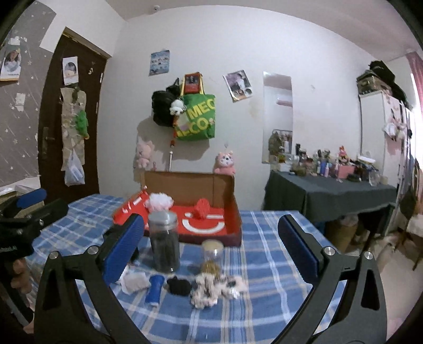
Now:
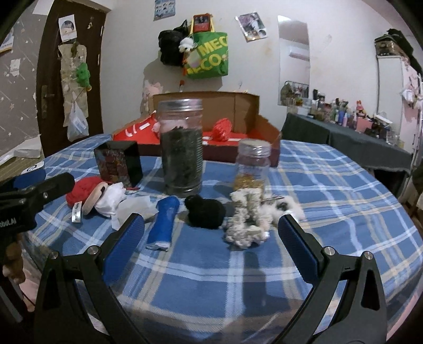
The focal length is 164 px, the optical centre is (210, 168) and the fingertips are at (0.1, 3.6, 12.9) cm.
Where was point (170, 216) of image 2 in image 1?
[159, 288]
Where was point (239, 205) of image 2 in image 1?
[200, 284]
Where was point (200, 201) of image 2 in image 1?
[176, 281]
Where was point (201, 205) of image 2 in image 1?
[176, 283]
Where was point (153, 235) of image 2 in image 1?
[148, 298]
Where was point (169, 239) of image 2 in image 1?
[158, 300]
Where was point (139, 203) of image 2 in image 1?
[138, 278]
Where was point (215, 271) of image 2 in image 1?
[183, 319]
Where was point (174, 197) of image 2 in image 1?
[160, 275]
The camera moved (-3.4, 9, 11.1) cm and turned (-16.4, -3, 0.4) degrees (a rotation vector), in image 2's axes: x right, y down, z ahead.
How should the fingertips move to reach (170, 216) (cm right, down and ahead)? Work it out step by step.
Match in image 1: (159, 288)
Lens distortion: too large to triangulate
Depth by eye ≈ 16.6 cm
Right of the camera ≈ -4.2 cm
Down from the camera ≈ 5.1 cm
From the fingertips = (right, down, depth) - fingertips = (-4.2, 5.1, 16.6) - (0.1, 3.6, 12.9) = (-4.3, 1.5, 3.7) cm
If I closed now, would that point be between the fingertips? no
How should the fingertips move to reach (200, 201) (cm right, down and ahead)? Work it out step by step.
Match in image 1: (176, 281)
Lens distortion: too large to triangulate
Depth by eye ≈ 16.9 cm
Right of the camera = (x - centre x) * depth / focal length = (200 - 210) * 16.9 / 164 = -1.0 cm
Down from the camera = (y - centre y) * depth / focal length = (201 - 168) * 16.9 / 164 = 3.4 cm
From the fingertips = (right, down, depth) - fingertips = (-1.0, 3.4, 16.9) - (0.1, 3.6, 12.9) = (-1.1, -0.2, 4.0) cm
If I closed now, would that point be between the fingertips? no
